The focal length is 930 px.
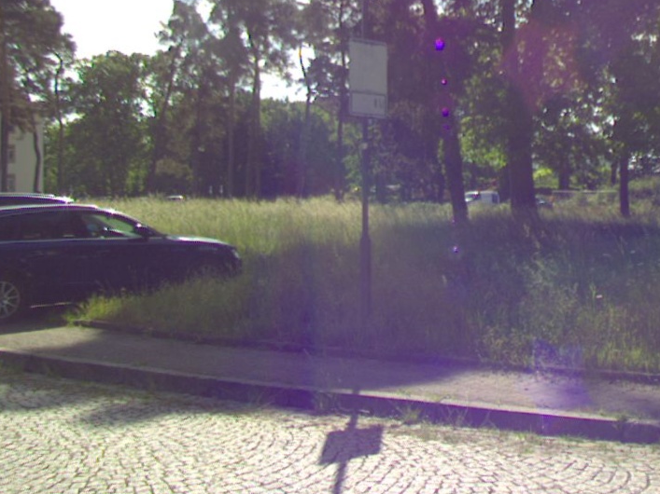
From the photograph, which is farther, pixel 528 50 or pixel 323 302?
pixel 528 50

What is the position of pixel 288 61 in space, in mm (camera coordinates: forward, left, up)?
(75325, 3161, 14592)

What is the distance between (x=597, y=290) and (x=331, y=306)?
2.83 meters

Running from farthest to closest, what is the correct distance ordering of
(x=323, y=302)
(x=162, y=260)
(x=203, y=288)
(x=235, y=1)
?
1. (x=235, y=1)
2. (x=162, y=260)
3. (x=203, y=288)
4. (x=323, y=302)

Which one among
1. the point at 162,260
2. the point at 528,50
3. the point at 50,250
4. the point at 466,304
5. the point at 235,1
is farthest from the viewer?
the point at 235,1

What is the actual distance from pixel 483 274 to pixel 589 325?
2.50 metres

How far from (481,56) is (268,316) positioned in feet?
87.8

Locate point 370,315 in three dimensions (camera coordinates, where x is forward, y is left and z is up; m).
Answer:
(9.20, -0.42, -0.64)

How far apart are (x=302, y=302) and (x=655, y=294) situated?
12.2 ft

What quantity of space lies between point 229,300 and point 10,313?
10.1ft

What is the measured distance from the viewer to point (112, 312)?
452 inches

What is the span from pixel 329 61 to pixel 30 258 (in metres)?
62.4

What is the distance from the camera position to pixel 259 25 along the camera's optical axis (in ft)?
231

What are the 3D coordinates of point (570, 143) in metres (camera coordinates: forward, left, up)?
(38.42, -10.23, 4.25)

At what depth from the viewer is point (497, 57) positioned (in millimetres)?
42805

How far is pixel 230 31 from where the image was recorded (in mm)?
70128

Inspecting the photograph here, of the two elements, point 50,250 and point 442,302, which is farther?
point 50,250

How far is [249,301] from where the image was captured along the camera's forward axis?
1051cm

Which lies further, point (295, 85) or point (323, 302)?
point (295, 85)

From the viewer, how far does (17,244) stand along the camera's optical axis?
39.8ft

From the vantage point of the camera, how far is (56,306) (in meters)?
12.5

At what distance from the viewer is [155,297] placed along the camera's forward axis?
11.9 meters

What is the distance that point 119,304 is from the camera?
1168cm
